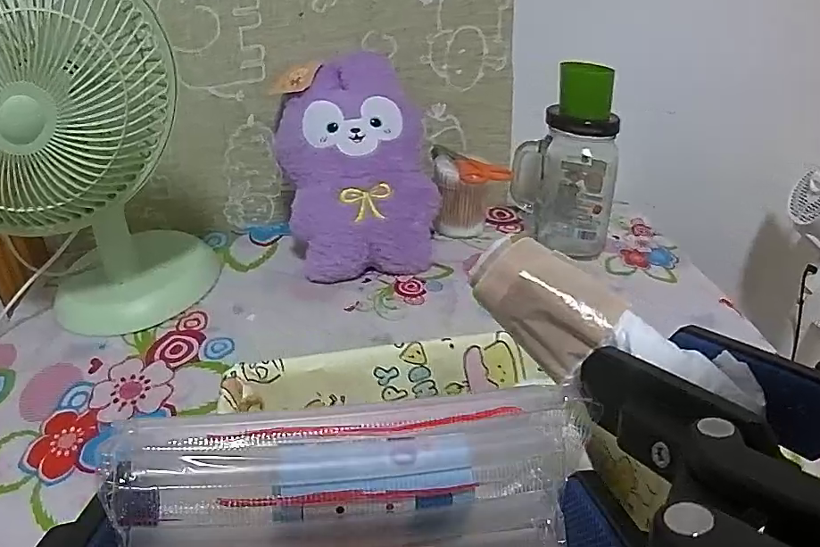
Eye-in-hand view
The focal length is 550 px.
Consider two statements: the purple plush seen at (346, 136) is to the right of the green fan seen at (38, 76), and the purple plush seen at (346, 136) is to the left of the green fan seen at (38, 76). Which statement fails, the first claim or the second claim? the second claim
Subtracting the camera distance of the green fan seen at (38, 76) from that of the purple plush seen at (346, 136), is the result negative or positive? positive
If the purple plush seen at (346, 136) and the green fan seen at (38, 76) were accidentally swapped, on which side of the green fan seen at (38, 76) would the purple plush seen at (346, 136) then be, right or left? left
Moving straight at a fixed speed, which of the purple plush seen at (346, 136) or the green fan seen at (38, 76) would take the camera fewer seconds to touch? the green fan
